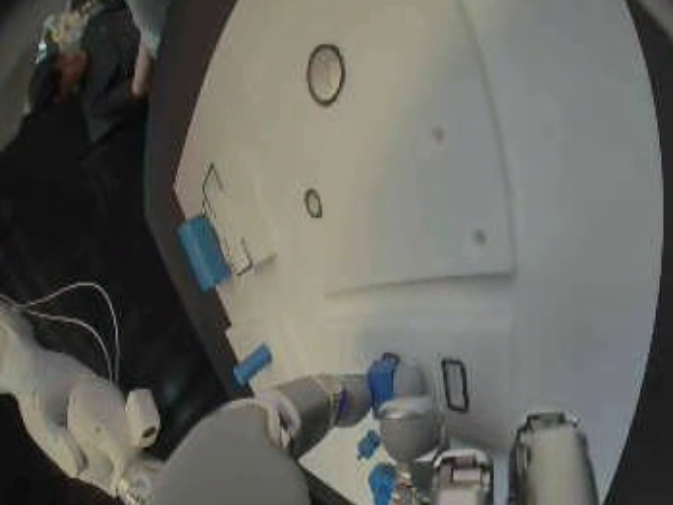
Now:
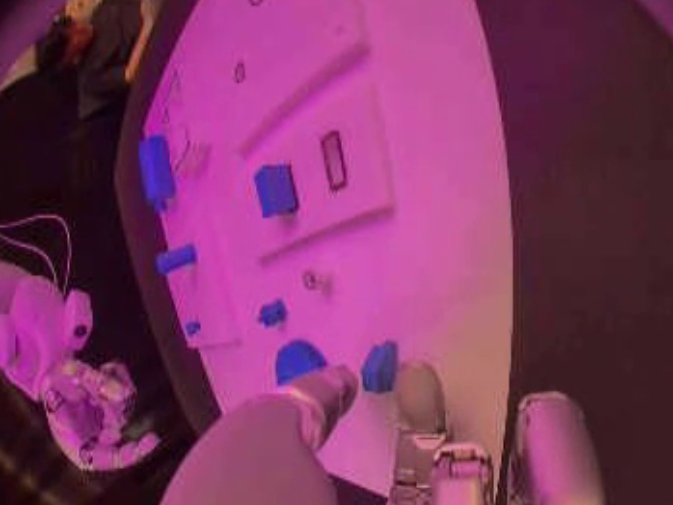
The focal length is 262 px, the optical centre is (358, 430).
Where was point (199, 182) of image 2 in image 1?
[263, 283]
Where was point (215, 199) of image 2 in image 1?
[288, 313]
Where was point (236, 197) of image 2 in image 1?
[319, 330]
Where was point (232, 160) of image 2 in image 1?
[309, 289]
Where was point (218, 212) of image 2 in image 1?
[295, 329]
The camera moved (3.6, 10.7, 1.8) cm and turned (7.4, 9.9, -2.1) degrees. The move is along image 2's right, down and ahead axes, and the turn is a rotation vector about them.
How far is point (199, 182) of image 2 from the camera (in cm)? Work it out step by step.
Match in image 1: (263, 283)
Lens distortion: too large to triangulate
Depth ~ 17.2 cm
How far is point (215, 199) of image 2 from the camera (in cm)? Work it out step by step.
Match in image 1: (288, 313)
Lens distortion: too large to triangulate
Depth ~ 17.0 cm
